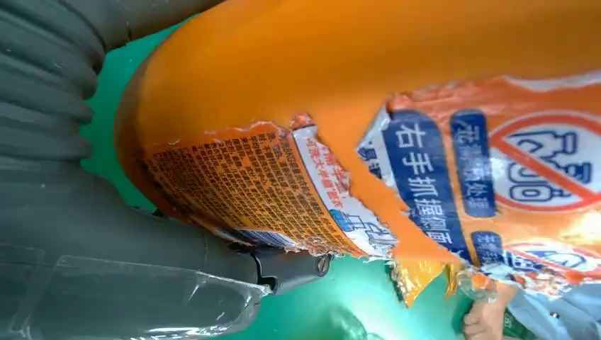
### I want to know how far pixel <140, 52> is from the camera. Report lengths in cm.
17.6 cm

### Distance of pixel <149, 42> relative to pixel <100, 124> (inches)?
2.2 in

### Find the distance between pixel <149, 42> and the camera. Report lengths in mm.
177 mm

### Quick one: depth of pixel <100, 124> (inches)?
6.8 in

